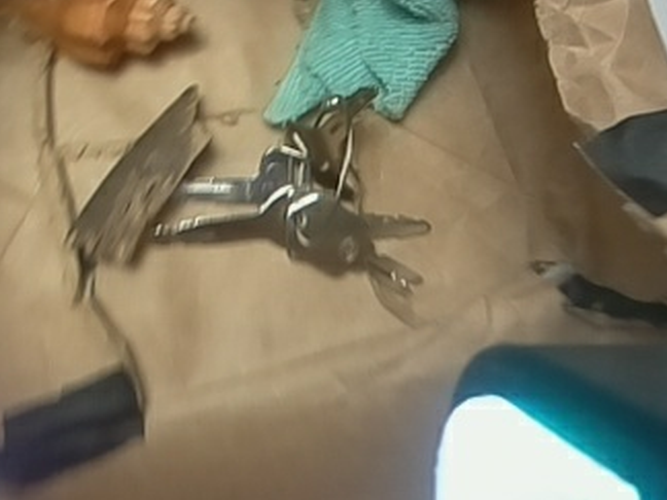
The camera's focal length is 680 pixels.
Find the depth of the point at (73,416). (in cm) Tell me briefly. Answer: Relative to the camera, the point at (73,416) sits at a depth of 22.6 cm.
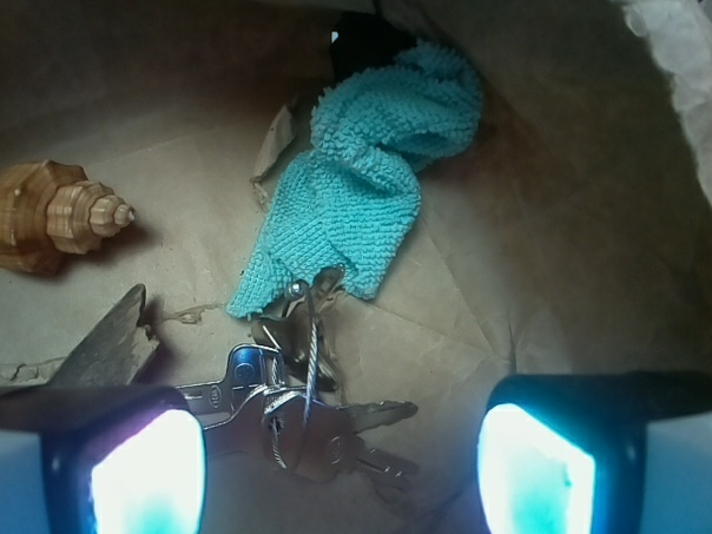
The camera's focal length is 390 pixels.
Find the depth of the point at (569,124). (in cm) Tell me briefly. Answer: Relative to the camera, the point at (569,124) sits at a depth of 9.5 cm.
